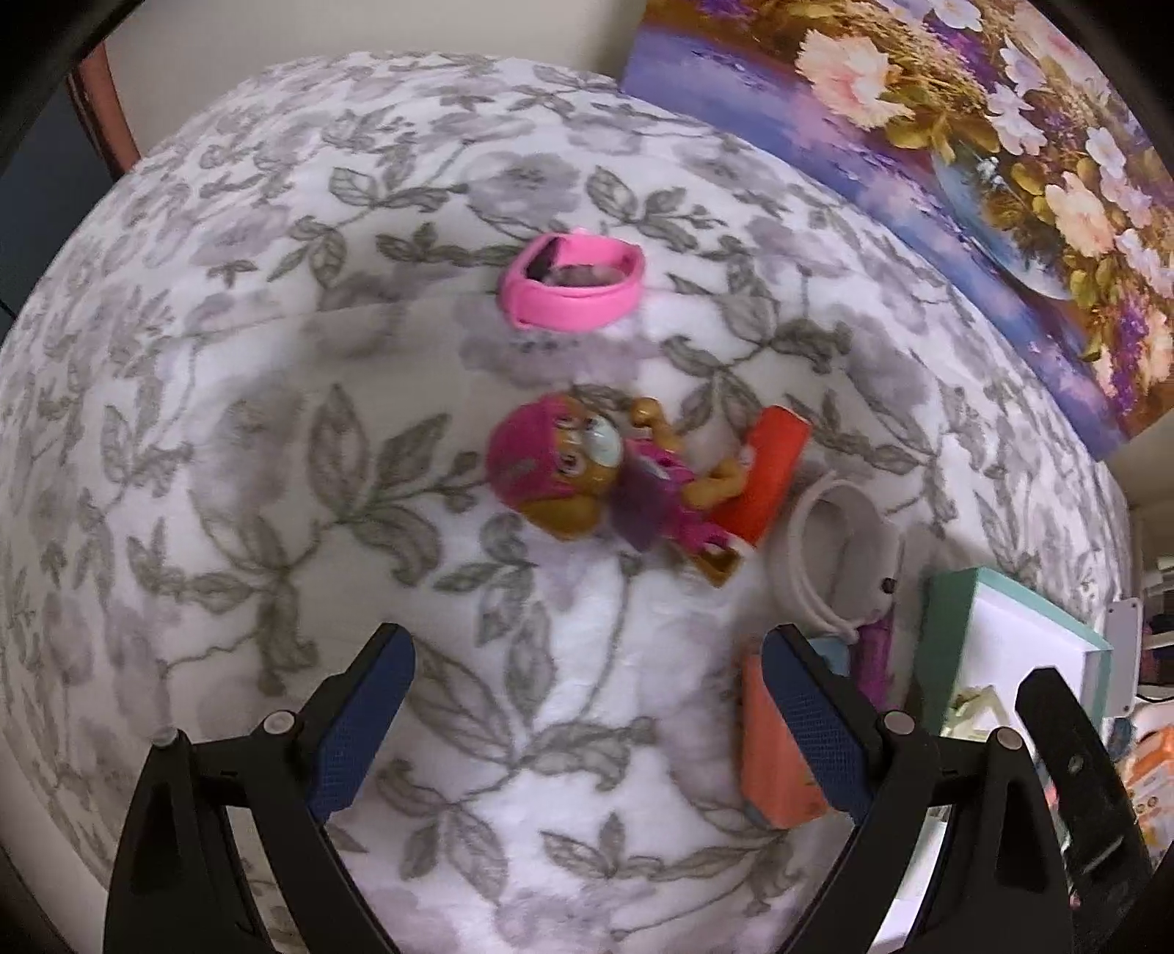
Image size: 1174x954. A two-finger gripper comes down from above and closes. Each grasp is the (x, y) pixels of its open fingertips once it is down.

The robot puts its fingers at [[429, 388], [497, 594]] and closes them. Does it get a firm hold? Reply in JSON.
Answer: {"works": false, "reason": "slips"}

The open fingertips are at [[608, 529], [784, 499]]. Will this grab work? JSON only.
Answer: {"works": false, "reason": "finger_hits_object"}

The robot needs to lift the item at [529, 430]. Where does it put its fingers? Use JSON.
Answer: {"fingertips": [[645, 632], [717, 400]]}

